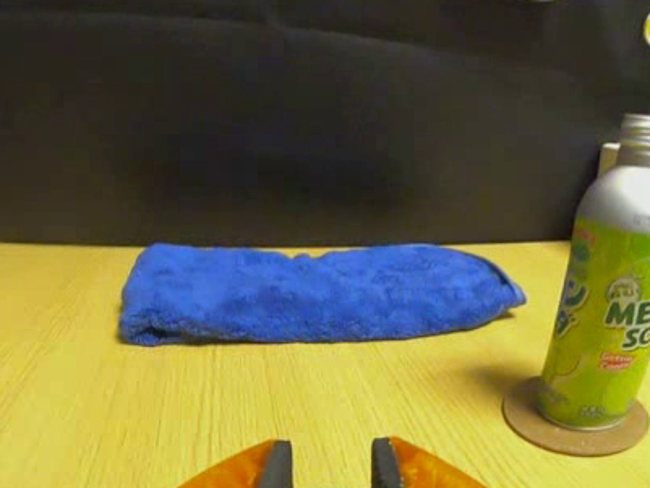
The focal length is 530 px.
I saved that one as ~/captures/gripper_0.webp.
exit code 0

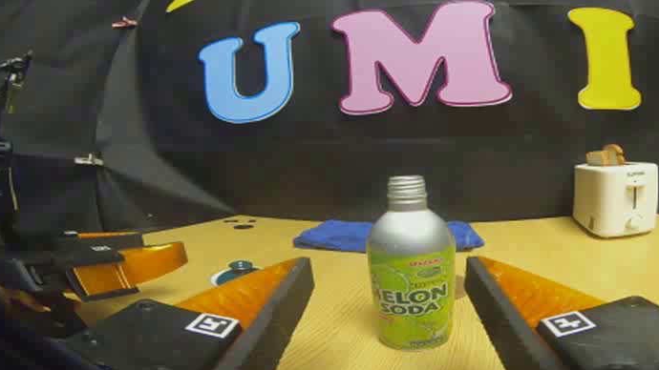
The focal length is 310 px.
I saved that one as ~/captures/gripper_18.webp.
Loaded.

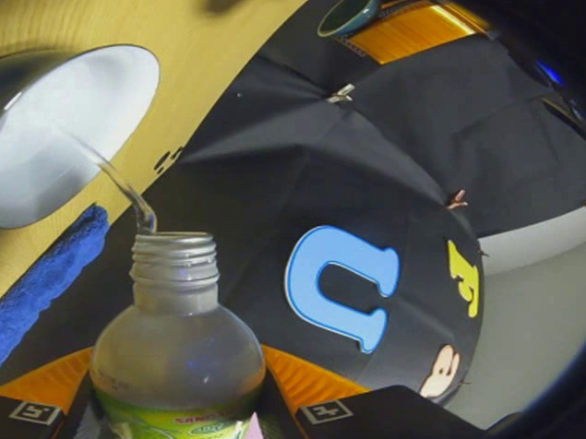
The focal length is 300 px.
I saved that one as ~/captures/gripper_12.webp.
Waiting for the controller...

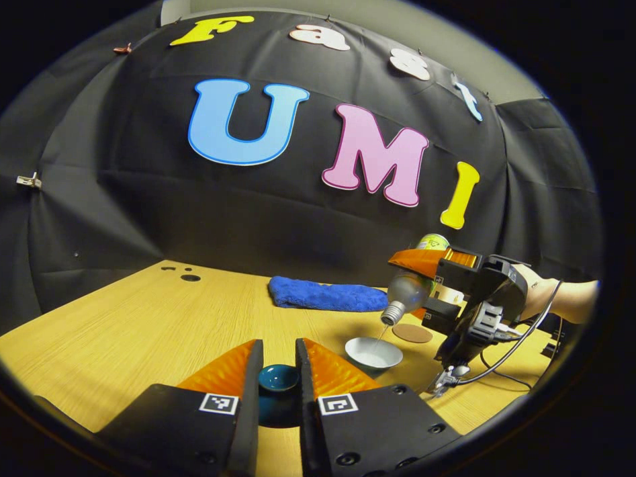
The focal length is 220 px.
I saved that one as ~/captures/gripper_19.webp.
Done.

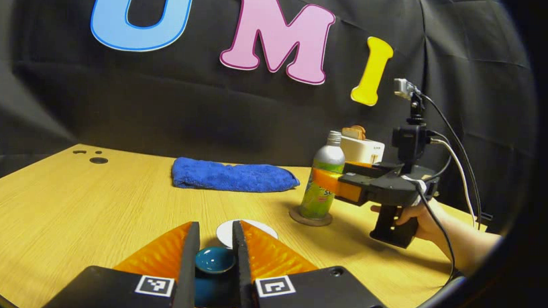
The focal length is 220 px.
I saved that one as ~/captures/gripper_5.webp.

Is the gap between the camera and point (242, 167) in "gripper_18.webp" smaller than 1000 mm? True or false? True
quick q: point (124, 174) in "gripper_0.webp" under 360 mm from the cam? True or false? False
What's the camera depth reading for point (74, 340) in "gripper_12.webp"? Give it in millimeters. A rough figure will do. 336 mm
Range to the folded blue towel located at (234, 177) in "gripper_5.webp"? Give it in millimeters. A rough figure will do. 527 mm
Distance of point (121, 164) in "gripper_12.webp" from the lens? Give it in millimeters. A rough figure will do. 293 mm
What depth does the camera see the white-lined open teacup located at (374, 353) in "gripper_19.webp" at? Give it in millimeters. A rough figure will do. 240 mm
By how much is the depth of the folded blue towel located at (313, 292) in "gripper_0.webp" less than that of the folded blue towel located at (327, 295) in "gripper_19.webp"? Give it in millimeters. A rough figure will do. 107 mm
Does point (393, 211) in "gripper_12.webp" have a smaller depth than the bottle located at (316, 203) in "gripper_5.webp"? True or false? False
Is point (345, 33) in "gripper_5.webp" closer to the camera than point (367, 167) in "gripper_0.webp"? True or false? False
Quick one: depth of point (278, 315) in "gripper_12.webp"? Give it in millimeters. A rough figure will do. 517 mm
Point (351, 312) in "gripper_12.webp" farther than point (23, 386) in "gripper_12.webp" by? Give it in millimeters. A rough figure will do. 517 mm
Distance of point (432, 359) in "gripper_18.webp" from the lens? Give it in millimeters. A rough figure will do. 216 mm
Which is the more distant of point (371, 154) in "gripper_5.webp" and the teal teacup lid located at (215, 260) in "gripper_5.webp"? Point (371, 154) in "gripper_5.webp"
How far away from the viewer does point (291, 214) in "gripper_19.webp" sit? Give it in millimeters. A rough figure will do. 600 mm
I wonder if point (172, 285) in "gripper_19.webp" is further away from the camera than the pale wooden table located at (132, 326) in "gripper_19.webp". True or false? True
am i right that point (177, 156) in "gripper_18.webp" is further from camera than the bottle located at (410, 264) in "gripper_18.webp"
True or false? True
